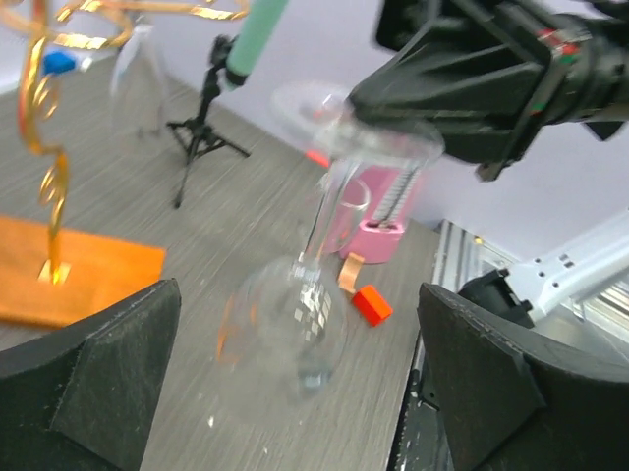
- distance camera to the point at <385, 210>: 62.7 centimeters
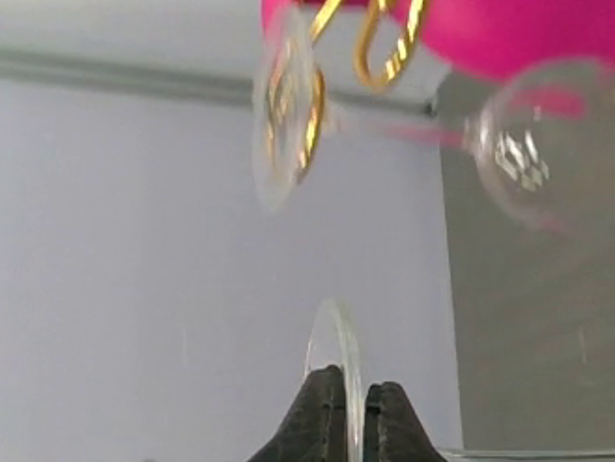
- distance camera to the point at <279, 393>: 91.8 centimeters
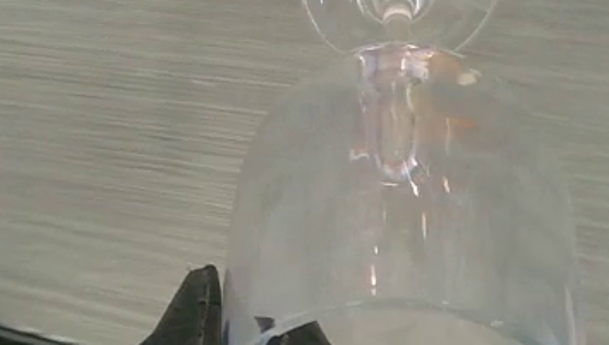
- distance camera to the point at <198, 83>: 40.9 centimeters
